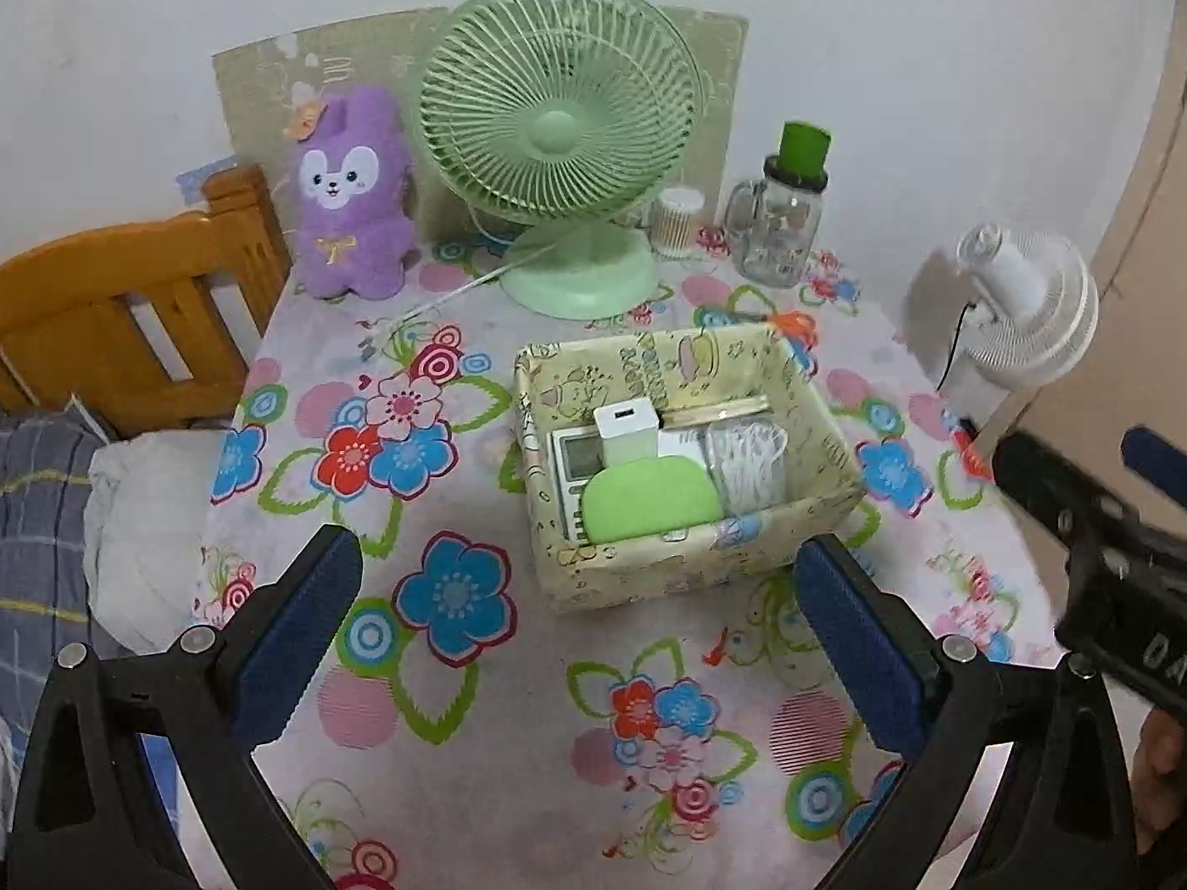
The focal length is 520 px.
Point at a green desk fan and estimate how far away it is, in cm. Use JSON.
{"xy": [556, 96], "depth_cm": 31.5}
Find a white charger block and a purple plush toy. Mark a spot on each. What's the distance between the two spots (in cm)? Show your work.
White charger block: pixel (626, 425), depth ≈ 33.7 cm
Purple plush toy: pixel (353, 237), depth ≈ 48.3 cm
Difference in the image plane ≈ 31.2 cm
Depth difference = 48.3 − 33.7 = 14.6 cm
Distance = √(difference in the image plane² + depth difference²) = √(31.2² + 14.6²) = 34.4 cm
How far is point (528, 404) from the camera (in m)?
0.315
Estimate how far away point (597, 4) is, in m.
0.276
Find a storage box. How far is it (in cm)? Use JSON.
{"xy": [697, 367], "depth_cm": 38.3}
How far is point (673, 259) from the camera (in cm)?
59.8
